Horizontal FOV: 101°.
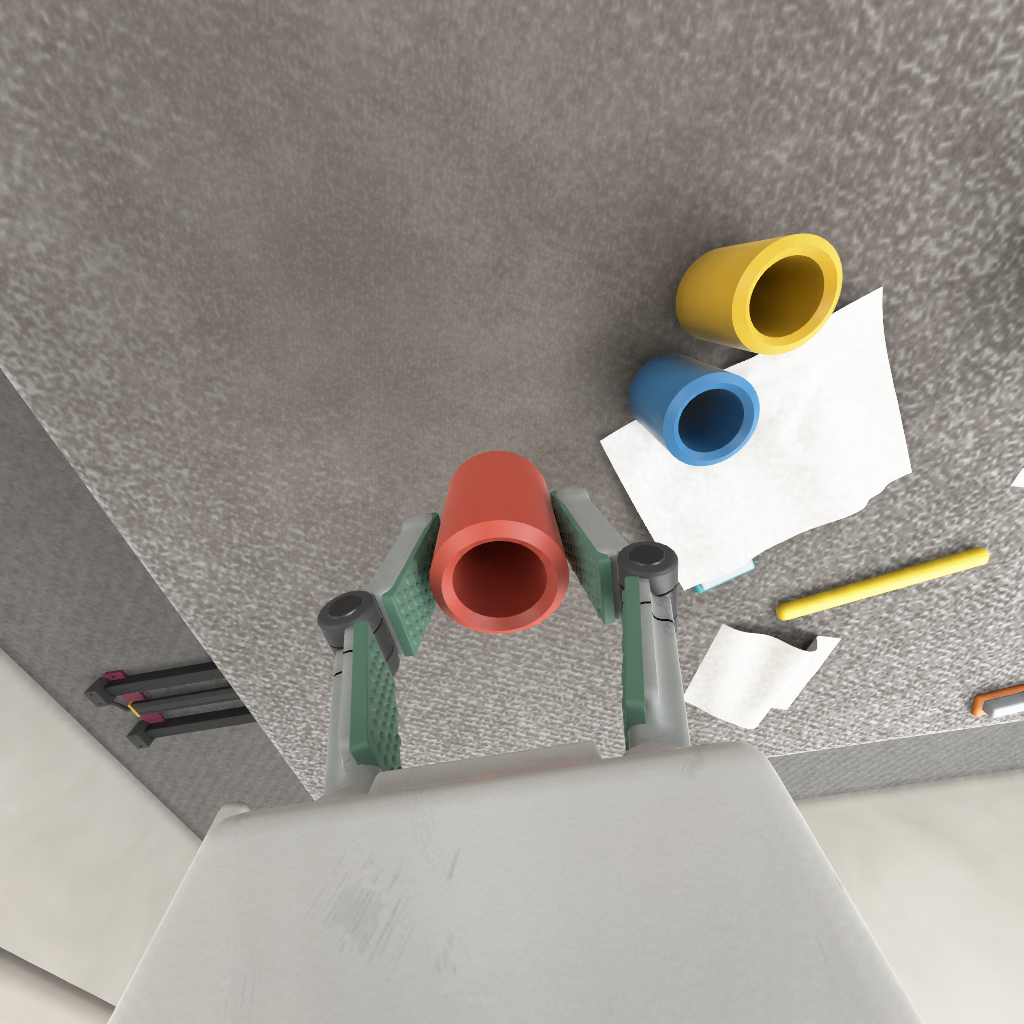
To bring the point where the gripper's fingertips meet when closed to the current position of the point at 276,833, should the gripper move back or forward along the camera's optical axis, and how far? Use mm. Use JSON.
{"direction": "back", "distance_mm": 103}

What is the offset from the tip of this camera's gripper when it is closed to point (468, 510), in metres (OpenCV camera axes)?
(-0.009, -0.011, -0.026)

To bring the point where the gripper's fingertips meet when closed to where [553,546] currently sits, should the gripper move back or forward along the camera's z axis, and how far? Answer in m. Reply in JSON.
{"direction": "back", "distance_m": 0.032}

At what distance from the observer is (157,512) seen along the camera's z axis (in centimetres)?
27.0

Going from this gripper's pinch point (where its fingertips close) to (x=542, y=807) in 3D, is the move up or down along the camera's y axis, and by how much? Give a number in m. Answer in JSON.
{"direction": "down", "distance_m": 0.025}

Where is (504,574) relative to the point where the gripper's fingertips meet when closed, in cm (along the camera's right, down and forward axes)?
(0.2, 1.3, 0.3)

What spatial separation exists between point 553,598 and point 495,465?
0.185 ft

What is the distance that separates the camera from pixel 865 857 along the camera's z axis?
5.418 feet

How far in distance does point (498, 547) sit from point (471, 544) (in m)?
0.06

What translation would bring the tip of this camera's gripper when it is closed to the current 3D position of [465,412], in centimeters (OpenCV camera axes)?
(-2.3, -7.0, 9.0)

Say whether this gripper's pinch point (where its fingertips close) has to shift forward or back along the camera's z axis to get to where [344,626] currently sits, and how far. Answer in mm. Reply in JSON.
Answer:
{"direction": "back", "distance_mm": 47}

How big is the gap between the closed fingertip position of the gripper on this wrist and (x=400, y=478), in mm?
130

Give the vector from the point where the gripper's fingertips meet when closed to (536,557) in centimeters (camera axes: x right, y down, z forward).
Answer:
(1.4, 0.6, -0.3)

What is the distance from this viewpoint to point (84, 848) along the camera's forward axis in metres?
1.39

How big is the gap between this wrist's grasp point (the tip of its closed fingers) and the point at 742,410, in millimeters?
129

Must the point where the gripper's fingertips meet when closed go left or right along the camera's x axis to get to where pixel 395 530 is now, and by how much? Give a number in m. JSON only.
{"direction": "left", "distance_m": 0.074}

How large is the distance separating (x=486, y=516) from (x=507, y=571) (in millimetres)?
43

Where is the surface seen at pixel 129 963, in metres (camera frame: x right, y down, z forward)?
(-1.332, 1.572, 1.462)

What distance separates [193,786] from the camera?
5.354ft

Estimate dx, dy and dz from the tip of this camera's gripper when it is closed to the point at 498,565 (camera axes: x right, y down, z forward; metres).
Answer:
(-0.001, 0.010, 0.008)
